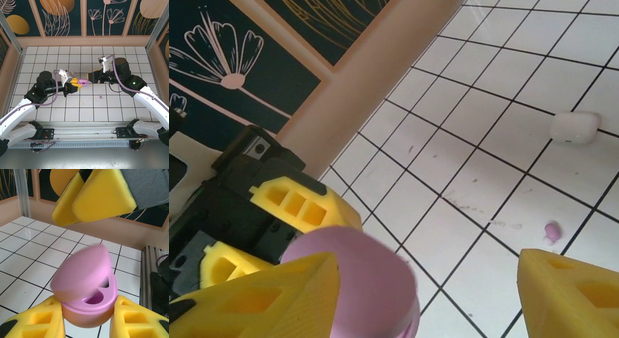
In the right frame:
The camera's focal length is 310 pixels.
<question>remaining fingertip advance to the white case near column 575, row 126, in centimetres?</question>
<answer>Roughly 32.2 centimetres</answer>
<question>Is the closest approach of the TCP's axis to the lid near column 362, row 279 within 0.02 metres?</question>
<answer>No</answer>
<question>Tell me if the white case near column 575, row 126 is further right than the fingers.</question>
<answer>Yes</answer>
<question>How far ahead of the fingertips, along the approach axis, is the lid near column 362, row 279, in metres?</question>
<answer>Roughly 0.018 metres</answer>
